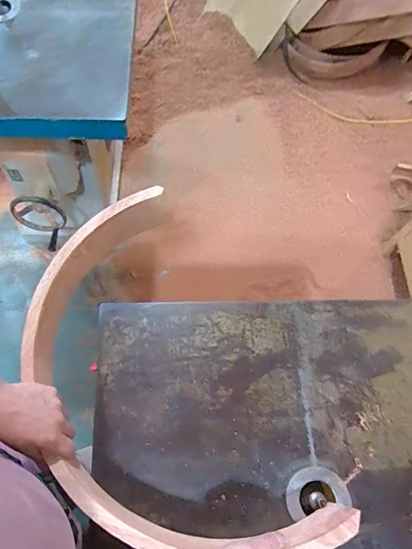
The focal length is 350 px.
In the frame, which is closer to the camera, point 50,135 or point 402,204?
point 50,135

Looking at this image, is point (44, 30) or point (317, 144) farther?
point (317, 144)

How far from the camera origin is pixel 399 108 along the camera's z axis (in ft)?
7.28

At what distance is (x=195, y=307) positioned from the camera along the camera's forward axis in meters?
0.62

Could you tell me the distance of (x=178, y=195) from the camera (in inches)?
66.48

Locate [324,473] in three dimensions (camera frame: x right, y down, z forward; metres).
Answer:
(0.177, 0.305, 0.512)

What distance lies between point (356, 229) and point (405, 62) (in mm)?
1124

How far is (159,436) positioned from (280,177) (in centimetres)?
160.7

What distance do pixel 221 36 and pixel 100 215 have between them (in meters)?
1.78

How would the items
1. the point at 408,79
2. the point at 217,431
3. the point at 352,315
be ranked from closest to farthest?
the point at 217,431
the point at 352,315
the point at 408,79

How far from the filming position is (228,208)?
5.720 feet

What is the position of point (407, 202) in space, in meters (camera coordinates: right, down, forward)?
(0.881, -0.279, 1.792)

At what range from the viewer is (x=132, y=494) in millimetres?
465

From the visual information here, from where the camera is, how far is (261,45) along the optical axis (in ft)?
6.86

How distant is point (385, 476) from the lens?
0.52 metres

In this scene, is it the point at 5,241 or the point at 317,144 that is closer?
the point at 5,241

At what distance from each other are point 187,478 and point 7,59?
100.2cm

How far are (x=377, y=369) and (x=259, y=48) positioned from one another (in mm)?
1965

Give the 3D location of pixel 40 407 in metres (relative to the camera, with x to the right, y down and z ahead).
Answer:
(-0.208, 0.169, 0.399)

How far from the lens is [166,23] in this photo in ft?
6.60

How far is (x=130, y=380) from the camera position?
0.54 metres

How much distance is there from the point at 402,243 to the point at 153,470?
138.8 cm

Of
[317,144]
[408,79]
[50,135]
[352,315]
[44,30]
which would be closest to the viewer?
[352,315]
